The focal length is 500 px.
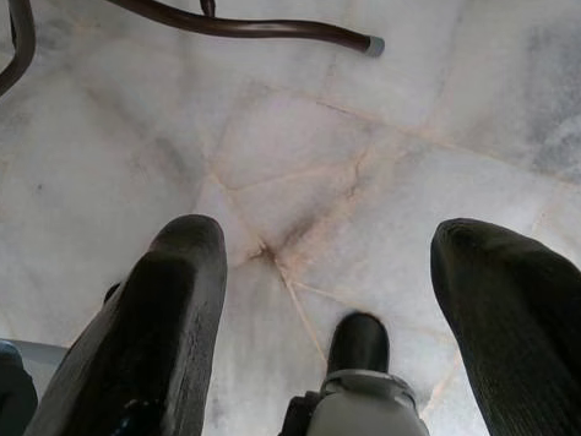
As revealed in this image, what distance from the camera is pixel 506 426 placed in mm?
78

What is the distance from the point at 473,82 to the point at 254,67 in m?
0.296

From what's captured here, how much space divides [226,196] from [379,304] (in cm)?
24.8

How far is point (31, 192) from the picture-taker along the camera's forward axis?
2.384 ft

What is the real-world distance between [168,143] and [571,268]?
67.5 cm

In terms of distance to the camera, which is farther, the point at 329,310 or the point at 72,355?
the point at 329,310

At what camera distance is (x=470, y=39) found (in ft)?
2.179

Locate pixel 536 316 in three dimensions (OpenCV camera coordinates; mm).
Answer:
(33, 13, 69)

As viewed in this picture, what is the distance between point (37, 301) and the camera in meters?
0.705

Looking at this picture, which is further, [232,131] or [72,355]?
[232,131]

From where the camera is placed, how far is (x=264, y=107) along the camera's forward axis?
2.262 feet

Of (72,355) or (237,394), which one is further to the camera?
(237,394)

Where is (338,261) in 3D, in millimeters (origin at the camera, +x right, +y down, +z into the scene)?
(61, 56, 648)

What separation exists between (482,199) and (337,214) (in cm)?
18.1

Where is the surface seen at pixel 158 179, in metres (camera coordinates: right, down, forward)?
(-0.190, -0.055, 0.700)

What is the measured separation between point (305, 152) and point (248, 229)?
0.131 metres

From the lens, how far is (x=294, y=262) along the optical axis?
0.656m

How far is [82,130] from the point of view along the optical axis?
2.384ft

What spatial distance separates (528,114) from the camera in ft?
2.112

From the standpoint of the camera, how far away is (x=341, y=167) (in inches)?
26.15

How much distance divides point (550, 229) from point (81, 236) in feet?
2.065
